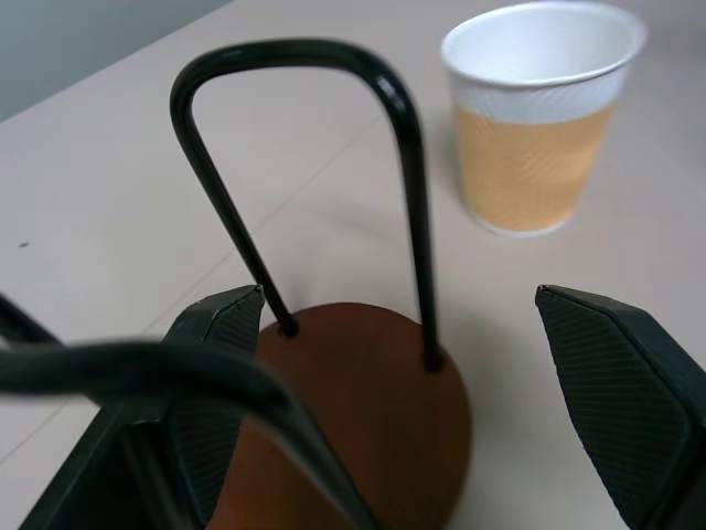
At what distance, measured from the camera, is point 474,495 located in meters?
0.147

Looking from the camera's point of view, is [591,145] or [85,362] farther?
[591,145]

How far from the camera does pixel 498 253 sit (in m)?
0.223

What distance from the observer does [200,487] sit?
2.66 inches

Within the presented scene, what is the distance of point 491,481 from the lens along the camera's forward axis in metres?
0.148

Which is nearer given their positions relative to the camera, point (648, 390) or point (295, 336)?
point (648, 390)

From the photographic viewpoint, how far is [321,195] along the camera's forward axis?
0.921 ft

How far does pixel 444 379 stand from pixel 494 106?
111 mm

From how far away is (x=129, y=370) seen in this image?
62mm

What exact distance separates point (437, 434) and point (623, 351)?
10.2 cm

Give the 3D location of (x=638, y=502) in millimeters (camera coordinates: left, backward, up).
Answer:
(-44, -66, -36)

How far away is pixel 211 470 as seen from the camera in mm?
71

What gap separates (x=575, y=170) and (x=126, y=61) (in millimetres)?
544

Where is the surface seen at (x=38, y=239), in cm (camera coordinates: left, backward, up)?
(23.4, -32.0, 2.1)

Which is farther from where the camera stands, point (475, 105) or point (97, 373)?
point (475, 105)

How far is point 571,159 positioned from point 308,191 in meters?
0.158

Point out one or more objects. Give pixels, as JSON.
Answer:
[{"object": "disc", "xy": [353, 409]}]

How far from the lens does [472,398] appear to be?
16.9 cm
